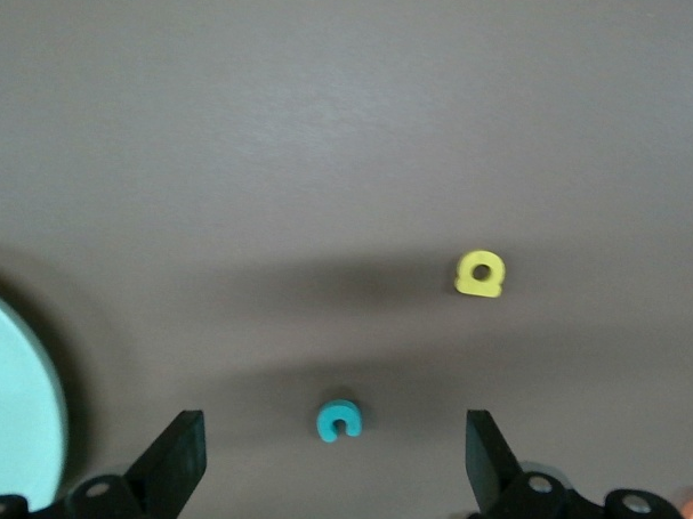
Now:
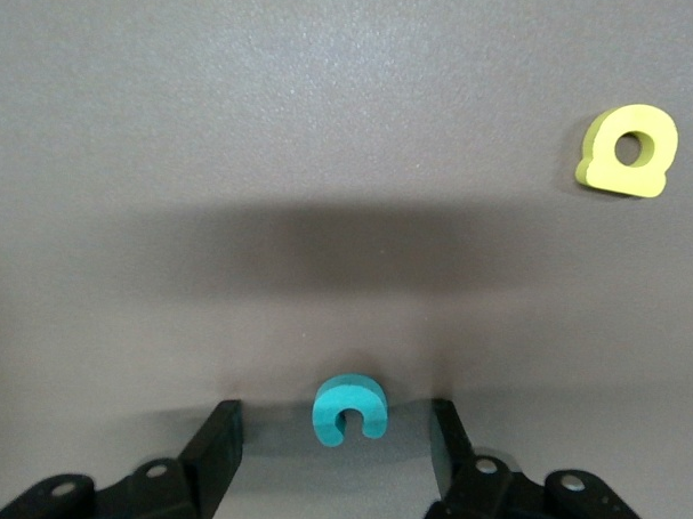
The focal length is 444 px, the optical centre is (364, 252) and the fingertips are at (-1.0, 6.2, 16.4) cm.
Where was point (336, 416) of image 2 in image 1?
[331, 423]
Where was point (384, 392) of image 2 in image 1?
[359, 411]
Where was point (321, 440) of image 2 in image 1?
[322, 437]
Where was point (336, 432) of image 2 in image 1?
[331, 433]
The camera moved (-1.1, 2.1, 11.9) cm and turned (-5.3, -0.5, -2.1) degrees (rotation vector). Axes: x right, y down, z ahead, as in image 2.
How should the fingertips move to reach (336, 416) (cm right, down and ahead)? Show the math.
Match in image 1: (331, 423)
Lens distortion: small
Without the rotation = (331, 423) rotated by (5.3, 0.5, 2.1) degrees = (331, 376)
Parallax in y = 376 − 416 = -40 px
Pixels from centre = 376 − 252 = 124 px
Depth = (focal length × move down − pixels from centre × move ahead) ÷ parallax = (444 × 2.1 − 124 × 11.9) ÷ (-40) = (932.4 − 1475.6) ÷ (-40) = -543.2 ÷ (-40) = 13.6 cm
Right of the camera = (x − centre x) × depth ÷ focal length = (336 − 364) × 13.6 ÷ 444 = -0.9 cm
Down from the camera = (y − centre y) × depth ÷ focal length = (416 − 252) × 13.6 ÷ 444 = 5.0 cm
From the fingertips = (right, down, depth) − fingertips = (-0.9, 5.0, 13.6) − (-1.0, 6.2, 16.4) = (0.1, -1.2, -2.8) cm
Between the fingers? maybe
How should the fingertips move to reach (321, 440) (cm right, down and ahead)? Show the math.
Match in image 1: (322, 437)
Lens distortion: small
Without the rotation = (322, 437) rotated by (5.3, 0.5, 2.1) degrees = (321, 389)
Parallax in y = 389 − 440 = -51 px
Pixels from centre = 389 − 252 = 137 px
Depth = (focal length × move down − pixels from centre × move ahead) ÷ parallax = (444 × 2.1 − 137 × 11.9) ÷ (-51) = (932.4 − 1630.3) ÷ (-51) = -697.9 ÷ (-51) = 13.7 cm
Right of the camera = (x − centre x) × depth ÷ focal length = (321 − 364) × 13.7 ÷ 444 = -1.3 cm
Down from the camera = (y − centre y) × depth ÷ focal length = (440 − 252) × 13.7 ÷ 444 = 5.8 cm
From the fingertips = (right, down, depth) − fingertips = (-1.3, 5.8, 13.7) − (-1.0, 6.2, 16.4) = (-0.3, -0.4, -2.7) cm
Between the fingers? maybe
